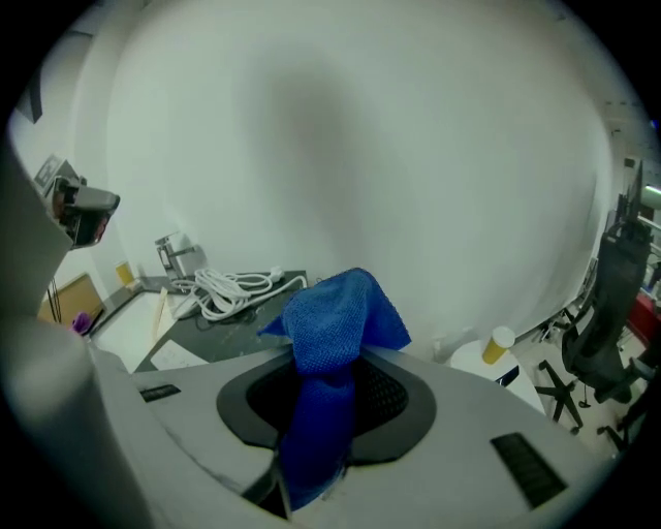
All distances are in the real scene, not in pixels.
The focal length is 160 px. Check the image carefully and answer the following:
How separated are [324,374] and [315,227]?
433mm

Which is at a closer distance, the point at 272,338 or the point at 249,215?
the point at 272,338

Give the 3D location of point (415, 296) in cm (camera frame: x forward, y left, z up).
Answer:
(58.7, -34.9, -13.1)

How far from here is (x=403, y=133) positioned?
14.75 inches

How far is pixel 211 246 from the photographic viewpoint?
500 millimetres

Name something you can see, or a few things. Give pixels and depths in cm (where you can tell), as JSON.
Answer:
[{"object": "cloth", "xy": [336, 320], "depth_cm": 8.7}, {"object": "cable", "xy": [232, 285]}]

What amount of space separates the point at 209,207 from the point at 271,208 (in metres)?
0.241

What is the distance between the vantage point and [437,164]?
40.5 cm

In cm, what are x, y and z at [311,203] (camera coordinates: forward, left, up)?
(44.4, 5.7, 18.1)

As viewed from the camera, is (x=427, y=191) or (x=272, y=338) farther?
(x=427, y=191)

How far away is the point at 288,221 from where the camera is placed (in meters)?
0.463

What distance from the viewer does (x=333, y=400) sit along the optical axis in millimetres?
74

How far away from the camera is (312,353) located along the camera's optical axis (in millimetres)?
78

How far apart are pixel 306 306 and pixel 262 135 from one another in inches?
20.85

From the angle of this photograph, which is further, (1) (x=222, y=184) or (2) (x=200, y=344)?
(1) (x=222, y=184)

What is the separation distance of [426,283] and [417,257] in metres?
0.128

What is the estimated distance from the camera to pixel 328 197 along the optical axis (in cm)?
44.2

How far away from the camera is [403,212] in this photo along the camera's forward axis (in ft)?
1.527
